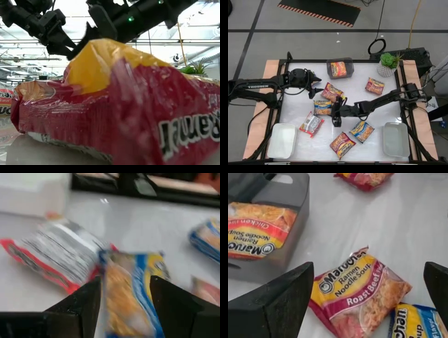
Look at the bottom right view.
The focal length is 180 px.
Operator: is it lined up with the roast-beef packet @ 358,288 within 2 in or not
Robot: no
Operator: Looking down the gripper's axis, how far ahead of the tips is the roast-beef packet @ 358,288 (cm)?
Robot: 10.8
